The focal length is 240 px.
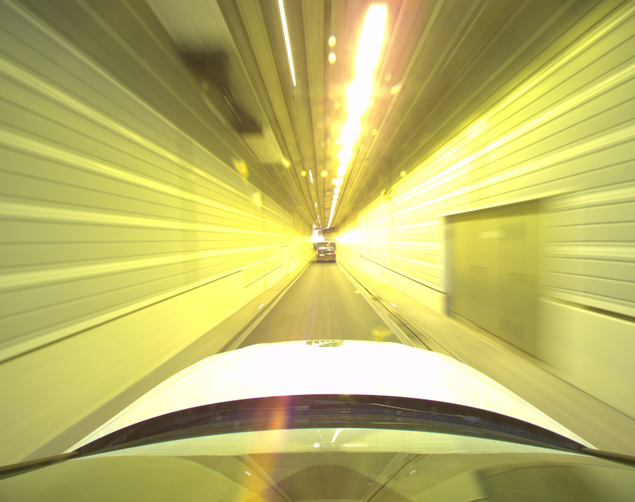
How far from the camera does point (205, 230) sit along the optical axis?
4560 mm

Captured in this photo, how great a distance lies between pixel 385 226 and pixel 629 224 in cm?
788

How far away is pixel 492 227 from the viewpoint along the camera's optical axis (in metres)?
3.83

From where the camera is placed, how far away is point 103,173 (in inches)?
96.8

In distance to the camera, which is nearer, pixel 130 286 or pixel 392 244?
pixel 130 286

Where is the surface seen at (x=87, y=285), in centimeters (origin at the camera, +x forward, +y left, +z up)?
(225, 222, -33)

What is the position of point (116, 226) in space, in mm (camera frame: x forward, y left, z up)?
(2584, 2241, 249)

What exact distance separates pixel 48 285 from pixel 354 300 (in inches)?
251

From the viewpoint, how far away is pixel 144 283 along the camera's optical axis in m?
2.98

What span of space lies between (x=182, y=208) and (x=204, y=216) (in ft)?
2.47

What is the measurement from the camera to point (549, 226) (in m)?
2.70

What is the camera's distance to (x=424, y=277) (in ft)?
20.5

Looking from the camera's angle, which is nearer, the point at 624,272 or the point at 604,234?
the point at 624,272

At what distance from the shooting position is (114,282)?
2553mm

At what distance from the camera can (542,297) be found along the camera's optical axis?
296cm

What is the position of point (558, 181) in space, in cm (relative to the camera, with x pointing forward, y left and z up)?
(260, -259, 73)

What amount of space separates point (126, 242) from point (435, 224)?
18.5 ft

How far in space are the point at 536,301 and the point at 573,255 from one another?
0.83 metres

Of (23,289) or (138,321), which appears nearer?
(23,289)

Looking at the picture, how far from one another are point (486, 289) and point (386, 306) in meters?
2.78

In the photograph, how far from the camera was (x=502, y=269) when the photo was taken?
3.63 meters

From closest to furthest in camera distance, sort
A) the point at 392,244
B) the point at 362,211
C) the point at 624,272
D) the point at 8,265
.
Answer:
the point at 8,265, the point at 624,272, the point at 392,244, the point at 362,211

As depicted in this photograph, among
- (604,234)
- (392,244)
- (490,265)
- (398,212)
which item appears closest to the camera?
(604,234)
